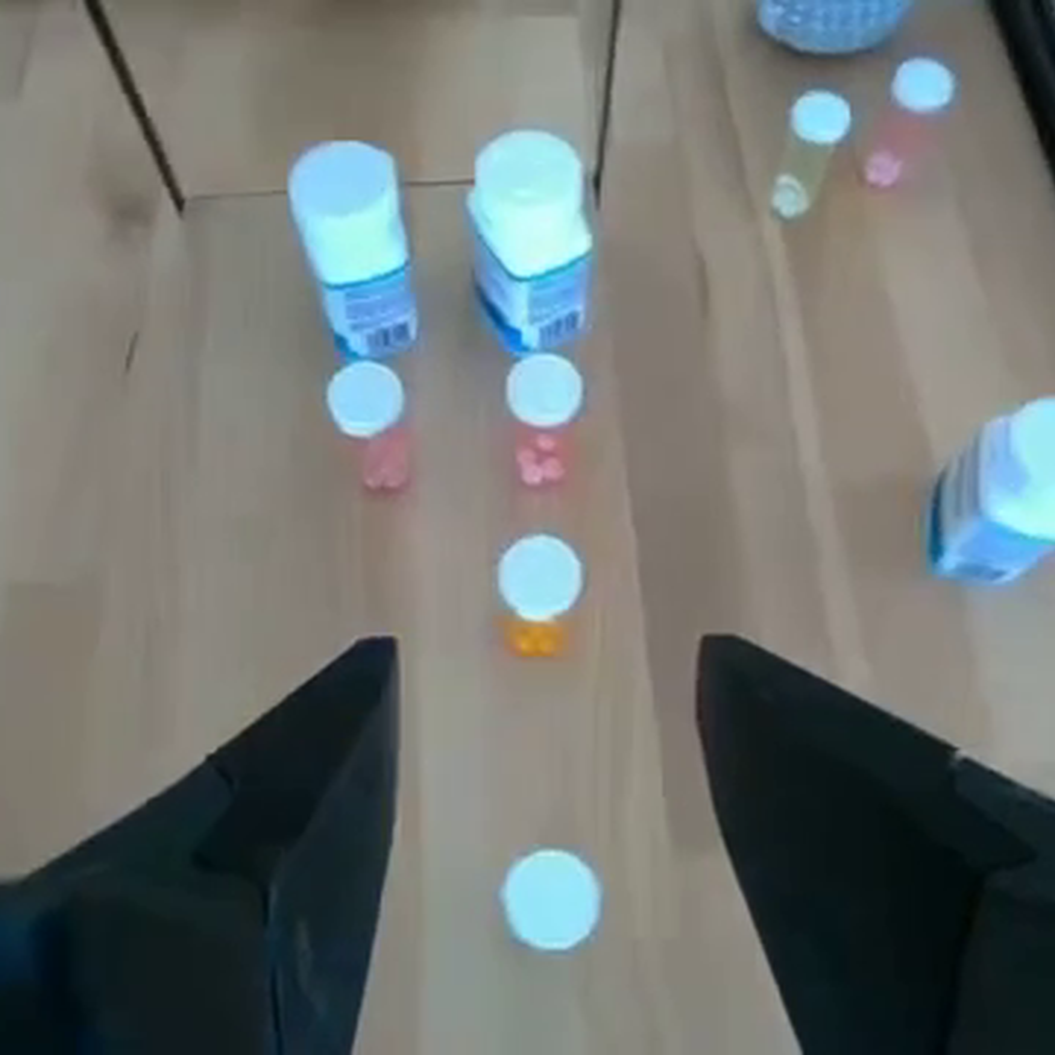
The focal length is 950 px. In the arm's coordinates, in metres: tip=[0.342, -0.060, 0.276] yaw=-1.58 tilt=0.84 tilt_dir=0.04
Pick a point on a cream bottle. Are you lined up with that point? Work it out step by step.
Cream bottle: pixel (552, 901)
Where the gripper would land, going straight down: (537, 877)
Error right in the image ~ 0.004 m
Error up in the image ~ -0.006 m
Image right, in the arm's axes = (cos(yaw), sin(yaw)) = (cos(-1.58), sin(-1.58)) = (-0.009, -1.000)
Image up, in the arm's axes = (-sin(yaw), cos(yaw)) = (1.000, -0.009)
Move = error right * image right + error up * image up = 0.004 * (-0.009, -1.000) + (-0.006) * (1.000, -0.009) = (-0.006, -0.004) m
New position = tip + move = (0.342, -0.060) + (-0.006, -0.004) = (0.336, -0.064) m
Length of the move = sqrt((-0.006)**2 + (-0.004)**2) = 0.007 m
Lined up (within 0.02 m)? 0.007 < 0.02, so yes
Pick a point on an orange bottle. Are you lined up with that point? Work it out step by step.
Orange bottle: pixel (537, 596)
Where the gripper would land, going straight down: (537, 877)
Error right in the image ~ 0.002 m
Error up in the image ~ 0.085 m
Image right, in the arm's axes = (cos(yaw), sin(yaw)) = (cos(-1.58), sin(-1.58)) = (-0.009, -1.000)
Image up, in the arm's axes = (-sin(yaw), cos(yaw)) = (1.000, -0.009)
Move = error right * image right + error up * image up = 0.002 * (-0.009, -1.000) + 0.085 * (1.000, -0.009) = (0.085, -0.003) m
New position = tip + move = (0.342, -0.060) + (0.085, -0.003) = (0.427, -0.063) m
Length of the move = sqrt(0.085**2 + (-0.003)**2) = 0.085 m
Lined up (within 0.02 m)? 0.085 >= 0.02, so no
